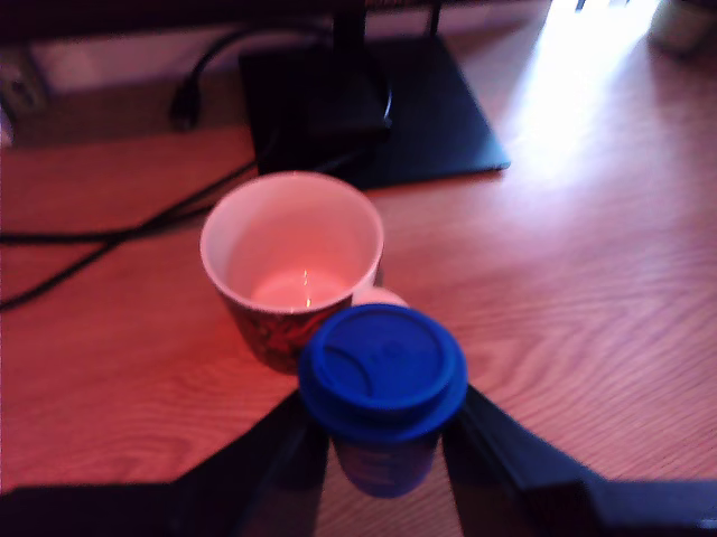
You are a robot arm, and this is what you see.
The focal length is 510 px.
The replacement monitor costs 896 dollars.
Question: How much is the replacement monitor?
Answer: The replacement monitor costs 896 dollars.

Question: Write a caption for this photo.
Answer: A gripper holds a small blue object near a mug on a reddish surface.

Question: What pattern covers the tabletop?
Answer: Woodgrain

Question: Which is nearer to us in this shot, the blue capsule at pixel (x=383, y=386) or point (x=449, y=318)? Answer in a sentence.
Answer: Checking the blue capsule at pixel (x=383, y=386) against point (x=449, y=318), the one with less depth is the blue capsule at pixel (x=383, y=386).

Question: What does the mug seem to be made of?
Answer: The mug seems to be made of glazed ceramic.

